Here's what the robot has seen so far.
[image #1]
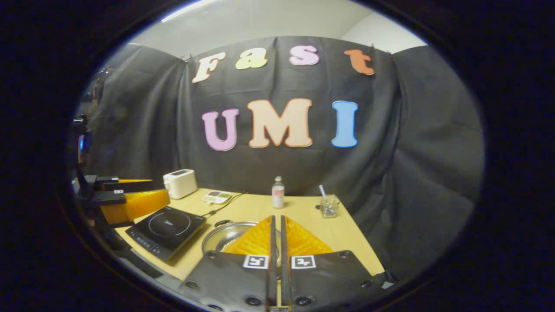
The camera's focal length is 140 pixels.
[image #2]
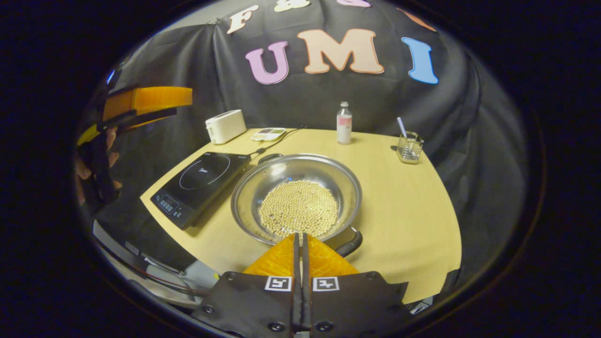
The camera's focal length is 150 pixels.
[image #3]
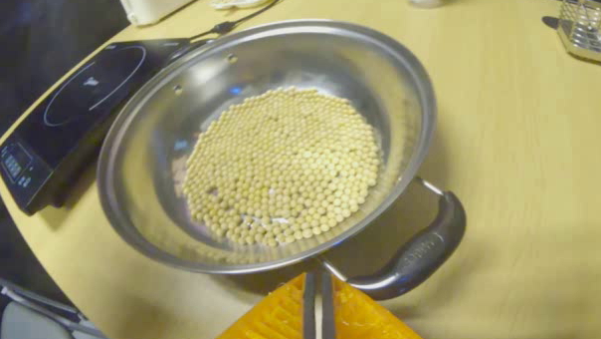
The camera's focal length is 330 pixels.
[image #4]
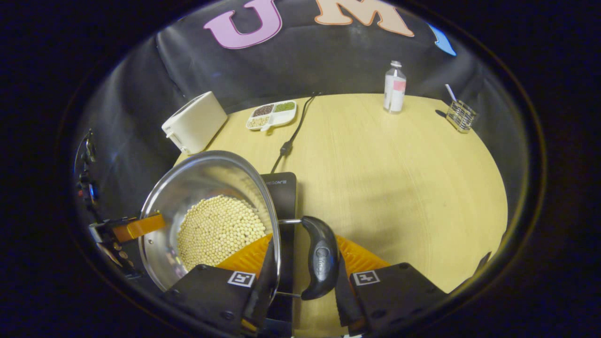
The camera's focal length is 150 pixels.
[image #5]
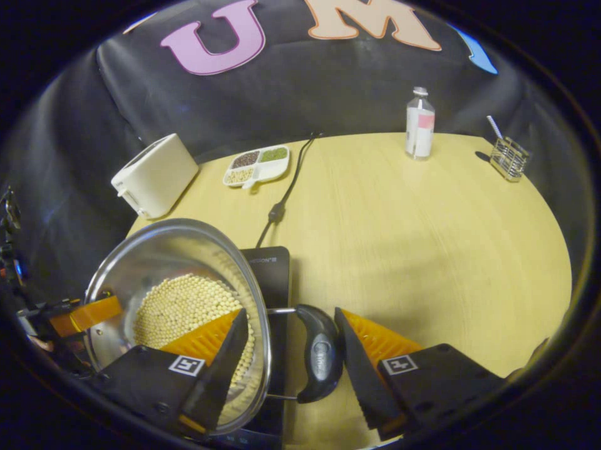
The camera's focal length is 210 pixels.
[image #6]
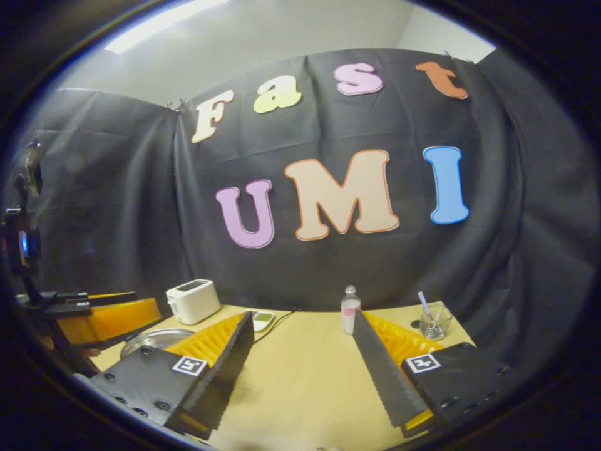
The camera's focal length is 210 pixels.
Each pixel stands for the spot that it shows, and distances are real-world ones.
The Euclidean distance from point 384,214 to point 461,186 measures 33.3cm.
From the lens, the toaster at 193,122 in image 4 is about 32.3cm away.
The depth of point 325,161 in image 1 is 80.8cm.
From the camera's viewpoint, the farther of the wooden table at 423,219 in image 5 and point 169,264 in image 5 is the wooden table at 423,219 in image 5.
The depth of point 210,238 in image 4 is 17.7cm.
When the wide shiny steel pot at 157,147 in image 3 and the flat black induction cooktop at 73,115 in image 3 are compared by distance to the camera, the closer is the wide shiny steel pot.
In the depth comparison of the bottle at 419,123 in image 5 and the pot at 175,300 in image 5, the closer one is the pot.
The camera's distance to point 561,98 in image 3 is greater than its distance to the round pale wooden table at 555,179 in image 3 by 4.8cm.
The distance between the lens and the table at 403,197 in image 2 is 34.4cm.
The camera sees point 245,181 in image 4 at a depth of 17.9cm.
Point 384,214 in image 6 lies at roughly 64.2cm from the camera.
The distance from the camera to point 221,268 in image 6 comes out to 87.8cm.
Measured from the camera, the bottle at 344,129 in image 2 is 56.8cm away.
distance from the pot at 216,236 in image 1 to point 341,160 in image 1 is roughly 78.7cm
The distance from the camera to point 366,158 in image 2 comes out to 51.7cm.
